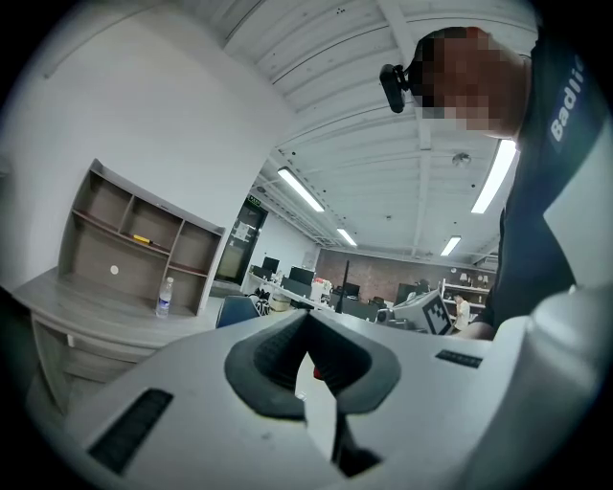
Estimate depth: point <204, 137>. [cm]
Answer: 72.8 cm.
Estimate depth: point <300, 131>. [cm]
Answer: 166.9 cm.
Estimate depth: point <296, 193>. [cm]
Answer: 325.5 cm.
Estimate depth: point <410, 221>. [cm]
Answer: 284.7 cm.
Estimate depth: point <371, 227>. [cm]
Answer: 371.5 cm.
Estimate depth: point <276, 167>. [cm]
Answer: 233.3 cm.
